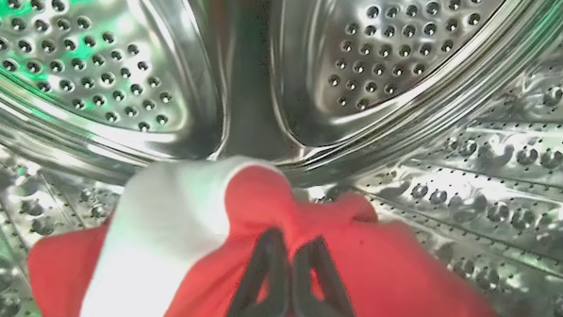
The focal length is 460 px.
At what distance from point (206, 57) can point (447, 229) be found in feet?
0.74

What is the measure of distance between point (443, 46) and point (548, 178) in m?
0.15

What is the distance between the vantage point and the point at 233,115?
400mm

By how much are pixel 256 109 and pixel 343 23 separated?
9.9 cm

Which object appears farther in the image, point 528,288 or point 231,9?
point 231,9

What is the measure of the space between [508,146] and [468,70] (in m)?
0.09

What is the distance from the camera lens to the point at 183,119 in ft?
1.30

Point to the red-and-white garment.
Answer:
(154, 302)

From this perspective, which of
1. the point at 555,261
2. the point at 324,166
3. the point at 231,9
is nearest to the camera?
the point at 555,261

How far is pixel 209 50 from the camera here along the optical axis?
368 millimetres

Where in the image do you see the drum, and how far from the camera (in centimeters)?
(549, 123), 32.0 centimeters

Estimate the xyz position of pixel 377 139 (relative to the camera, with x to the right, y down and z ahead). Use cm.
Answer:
(8.7, -1.7, 42.3)

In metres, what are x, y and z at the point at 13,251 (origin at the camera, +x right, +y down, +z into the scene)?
(-0.169, 0.059, 0.295)

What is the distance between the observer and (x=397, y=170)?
40.9cm

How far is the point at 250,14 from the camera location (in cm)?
35.8

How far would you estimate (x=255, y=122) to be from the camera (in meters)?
0.41

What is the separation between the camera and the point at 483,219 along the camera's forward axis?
32.3 centimetres

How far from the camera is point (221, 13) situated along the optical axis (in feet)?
1.16

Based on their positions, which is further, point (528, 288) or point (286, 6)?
point (286, 6)
